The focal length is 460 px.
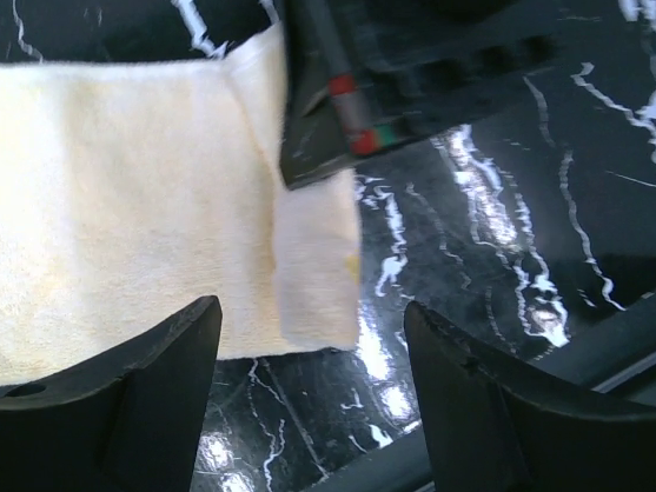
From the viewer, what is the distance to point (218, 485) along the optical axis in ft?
0.717

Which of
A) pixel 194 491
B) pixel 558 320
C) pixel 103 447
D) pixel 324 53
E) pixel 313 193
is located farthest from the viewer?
pixel 558 320

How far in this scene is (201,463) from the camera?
217 mm

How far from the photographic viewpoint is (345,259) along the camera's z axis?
19.3 centimetres

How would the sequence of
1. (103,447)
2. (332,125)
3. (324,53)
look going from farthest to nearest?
(332,125) > (324,53) > (103,447)

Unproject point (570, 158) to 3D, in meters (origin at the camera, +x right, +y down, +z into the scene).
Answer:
(0.125, -0.045, 0.238)

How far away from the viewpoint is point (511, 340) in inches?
9.29

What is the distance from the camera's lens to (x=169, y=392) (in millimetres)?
99

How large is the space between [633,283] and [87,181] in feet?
0.907

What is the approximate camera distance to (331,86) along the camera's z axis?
11.6 centimetres

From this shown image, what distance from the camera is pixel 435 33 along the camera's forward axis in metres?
0.110

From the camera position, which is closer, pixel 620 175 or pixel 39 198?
pixel 39 198

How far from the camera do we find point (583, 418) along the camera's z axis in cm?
5.6

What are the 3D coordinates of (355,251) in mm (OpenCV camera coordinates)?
(11, 2, 193)

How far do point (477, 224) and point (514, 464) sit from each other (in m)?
0.173

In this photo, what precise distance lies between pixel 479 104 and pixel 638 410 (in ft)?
0.275

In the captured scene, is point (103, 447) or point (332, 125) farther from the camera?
point (332, 125)

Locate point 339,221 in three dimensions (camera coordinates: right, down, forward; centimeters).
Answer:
(0.5, -1.0, 19.1)

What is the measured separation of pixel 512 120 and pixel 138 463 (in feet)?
0.733

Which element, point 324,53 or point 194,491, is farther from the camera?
point 194,491

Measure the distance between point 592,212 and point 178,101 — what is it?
214mm

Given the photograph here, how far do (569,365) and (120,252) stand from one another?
0.762ft

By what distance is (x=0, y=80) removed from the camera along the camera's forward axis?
0.188 metres
